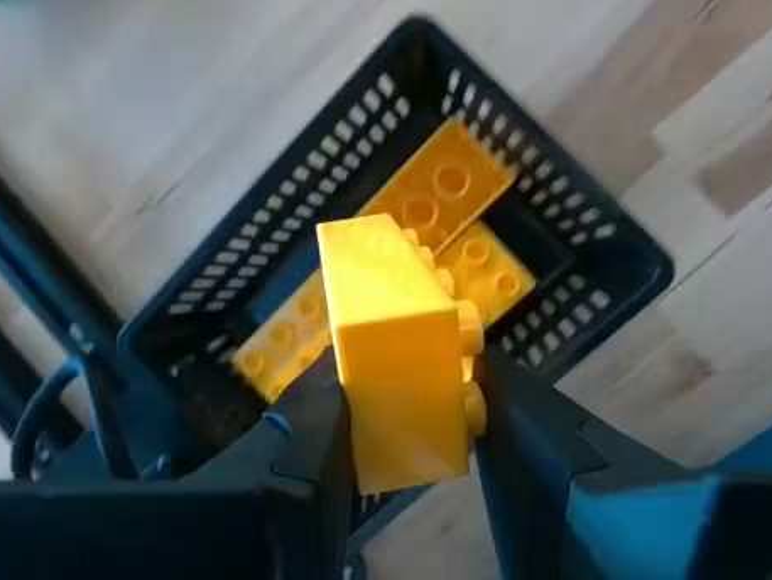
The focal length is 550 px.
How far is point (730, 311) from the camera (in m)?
0.21
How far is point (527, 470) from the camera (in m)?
0.07
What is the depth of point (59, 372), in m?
0.24
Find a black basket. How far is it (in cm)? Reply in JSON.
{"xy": [598, 264], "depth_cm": 19.1}
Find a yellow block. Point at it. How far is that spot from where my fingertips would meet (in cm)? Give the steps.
Where the fingertips would meet: pixel (414, 376), depth ≈ 11.0 cm
Yellow block: pixel (406, 332), depth ≈ 8.4 cm
Ahead = object depth − fingertip depth = 8.4 − 11.0 = -2.6 cm
Right of the fingertips ≈ -0.4 cm
Down from the fingertips ≈ -1.1 cm
Total distance = √(ahead² + right² + down²) = √((-2.6)² + (-0.4)² + (-1.1)²) = 2.9 cm
